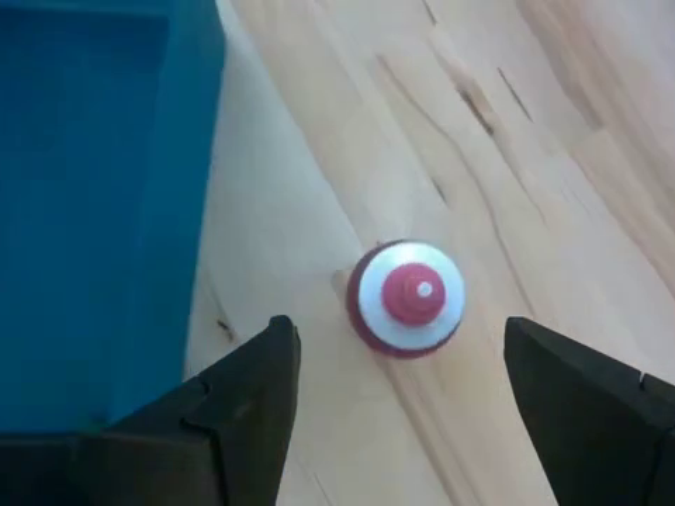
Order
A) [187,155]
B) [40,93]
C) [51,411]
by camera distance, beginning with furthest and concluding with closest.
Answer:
[40,93] → [51,411] → [187,155]

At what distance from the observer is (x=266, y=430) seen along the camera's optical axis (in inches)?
3.12

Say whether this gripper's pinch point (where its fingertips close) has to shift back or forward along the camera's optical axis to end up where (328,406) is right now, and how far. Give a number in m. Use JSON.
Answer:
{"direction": "forward", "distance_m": 0.097}

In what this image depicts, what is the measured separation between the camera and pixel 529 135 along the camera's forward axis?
8.54 inches

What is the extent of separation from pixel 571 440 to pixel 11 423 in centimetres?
23.6

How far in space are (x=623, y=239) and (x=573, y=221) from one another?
0.025 metres

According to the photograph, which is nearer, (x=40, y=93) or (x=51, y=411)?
(x=51, y=411)

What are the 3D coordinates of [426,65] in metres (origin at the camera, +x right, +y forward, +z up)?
(0.045, 0.225, 0.094)

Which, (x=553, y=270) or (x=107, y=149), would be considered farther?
(x=107, y=149)

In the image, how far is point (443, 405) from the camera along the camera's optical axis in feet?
0.662

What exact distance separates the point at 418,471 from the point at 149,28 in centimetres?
25.2

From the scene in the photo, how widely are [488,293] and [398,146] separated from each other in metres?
0.082

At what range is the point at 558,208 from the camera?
211 mm

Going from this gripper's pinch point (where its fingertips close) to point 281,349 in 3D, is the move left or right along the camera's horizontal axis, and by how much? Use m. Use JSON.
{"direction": "left", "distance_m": 0.027}

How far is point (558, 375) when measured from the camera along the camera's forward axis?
7.9 cm

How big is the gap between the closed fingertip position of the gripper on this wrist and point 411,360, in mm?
103

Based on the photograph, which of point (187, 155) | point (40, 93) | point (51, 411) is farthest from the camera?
point (40, 93)

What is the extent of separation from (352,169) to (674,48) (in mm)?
173

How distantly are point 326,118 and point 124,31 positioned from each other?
0.378ft

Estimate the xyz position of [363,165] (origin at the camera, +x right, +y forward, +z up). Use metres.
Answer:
(0.013, 0.220, 0.042)

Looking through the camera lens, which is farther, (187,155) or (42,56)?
(42,56)

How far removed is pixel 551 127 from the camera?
21.7 cm

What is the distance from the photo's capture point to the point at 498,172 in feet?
0.706

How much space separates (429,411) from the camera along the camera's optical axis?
0.662ft

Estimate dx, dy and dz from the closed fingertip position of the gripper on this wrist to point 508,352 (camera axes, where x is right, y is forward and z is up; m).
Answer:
(0.023, -0.006, -0.003)

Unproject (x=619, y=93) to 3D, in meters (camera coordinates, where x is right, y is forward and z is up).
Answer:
(0.139, 0.217, 0.079)

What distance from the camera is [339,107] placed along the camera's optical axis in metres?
0.225
